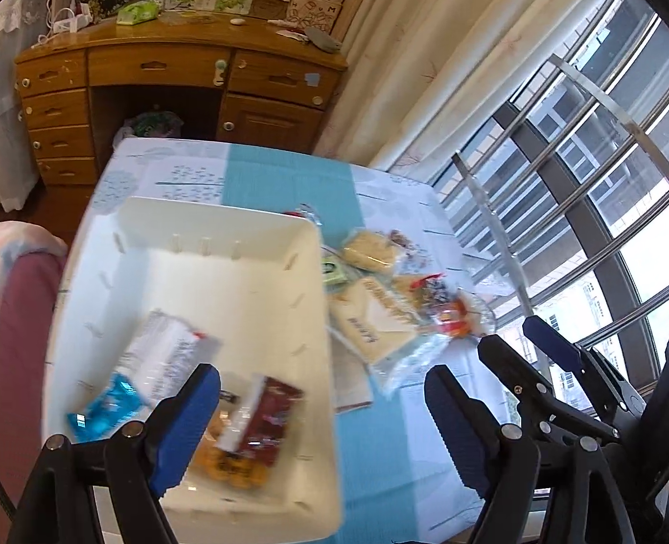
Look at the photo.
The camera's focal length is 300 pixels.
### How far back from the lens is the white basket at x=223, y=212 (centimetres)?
roughly 30.1 cm

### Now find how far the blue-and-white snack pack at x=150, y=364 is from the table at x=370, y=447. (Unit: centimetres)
roughly 25.7 cm

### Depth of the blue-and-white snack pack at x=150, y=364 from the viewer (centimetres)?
roughly 22.9 cm

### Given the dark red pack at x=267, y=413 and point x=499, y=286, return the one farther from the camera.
point x=499, y=286

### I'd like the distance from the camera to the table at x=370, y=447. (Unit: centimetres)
roughly 30.8 cm

